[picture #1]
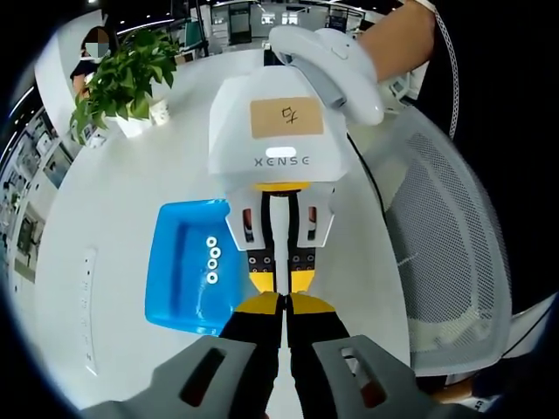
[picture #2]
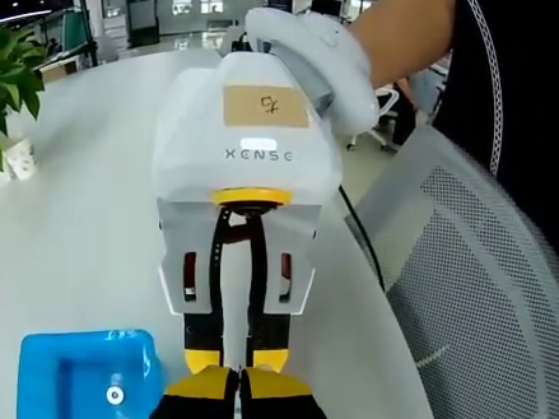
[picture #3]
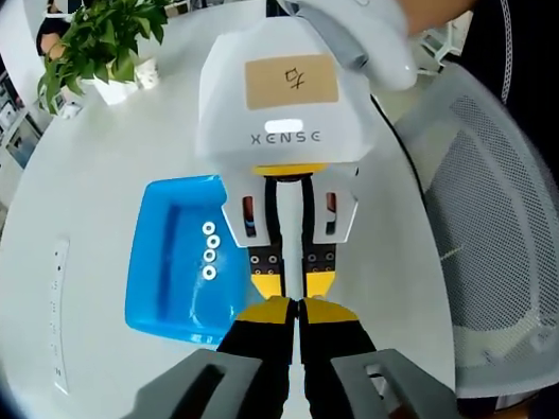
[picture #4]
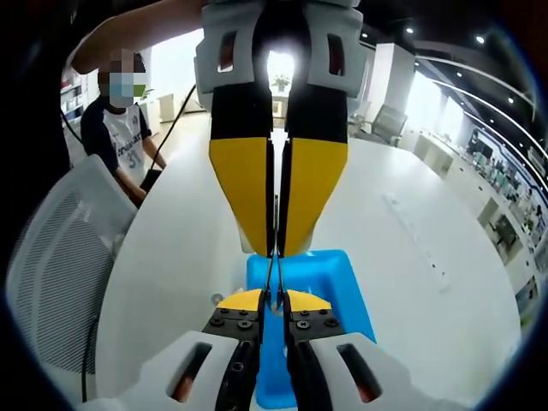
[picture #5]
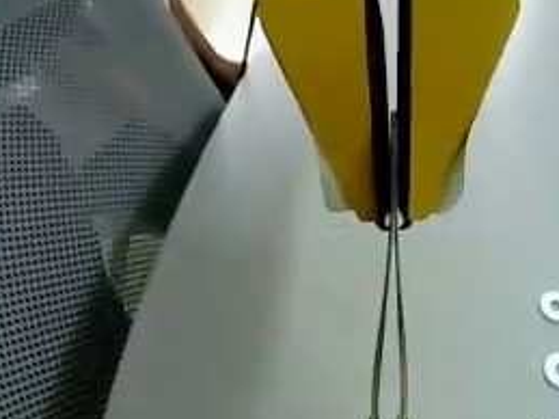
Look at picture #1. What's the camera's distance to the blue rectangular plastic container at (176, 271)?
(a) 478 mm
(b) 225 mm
(b)
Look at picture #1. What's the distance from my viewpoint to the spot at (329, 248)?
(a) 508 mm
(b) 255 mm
(b)
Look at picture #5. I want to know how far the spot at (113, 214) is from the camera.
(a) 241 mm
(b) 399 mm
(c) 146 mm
(a)
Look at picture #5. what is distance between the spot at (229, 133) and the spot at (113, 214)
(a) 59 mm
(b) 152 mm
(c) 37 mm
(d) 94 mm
(d)
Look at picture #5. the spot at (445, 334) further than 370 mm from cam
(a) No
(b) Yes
(a)
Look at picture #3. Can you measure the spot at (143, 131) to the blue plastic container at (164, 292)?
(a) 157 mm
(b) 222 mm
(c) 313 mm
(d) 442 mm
(c)
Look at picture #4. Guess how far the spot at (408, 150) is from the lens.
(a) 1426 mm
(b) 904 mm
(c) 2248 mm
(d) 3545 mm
(c)
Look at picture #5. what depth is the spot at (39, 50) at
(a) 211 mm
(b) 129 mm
(a)
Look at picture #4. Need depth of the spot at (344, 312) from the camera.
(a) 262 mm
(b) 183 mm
(b)
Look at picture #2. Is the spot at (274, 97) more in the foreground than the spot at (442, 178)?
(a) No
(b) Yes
(b)
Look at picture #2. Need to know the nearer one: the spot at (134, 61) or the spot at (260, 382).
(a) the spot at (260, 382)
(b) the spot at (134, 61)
(a)
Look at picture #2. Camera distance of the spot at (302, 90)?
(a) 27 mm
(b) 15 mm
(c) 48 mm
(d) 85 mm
(d)
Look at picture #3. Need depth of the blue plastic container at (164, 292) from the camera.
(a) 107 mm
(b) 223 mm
(b)
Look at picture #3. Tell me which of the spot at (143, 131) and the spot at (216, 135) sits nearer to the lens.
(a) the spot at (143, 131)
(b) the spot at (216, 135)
(b)
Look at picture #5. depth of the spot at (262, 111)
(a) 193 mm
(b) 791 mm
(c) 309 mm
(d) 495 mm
(c)
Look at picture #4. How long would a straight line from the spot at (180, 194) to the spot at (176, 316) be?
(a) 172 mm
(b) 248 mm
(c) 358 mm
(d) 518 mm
(b)
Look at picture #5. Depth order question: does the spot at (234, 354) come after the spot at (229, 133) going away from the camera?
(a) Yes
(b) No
(b)
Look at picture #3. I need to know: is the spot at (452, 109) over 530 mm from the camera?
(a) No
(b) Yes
(a)
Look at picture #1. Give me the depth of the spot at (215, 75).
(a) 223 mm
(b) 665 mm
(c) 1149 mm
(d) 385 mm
(b)
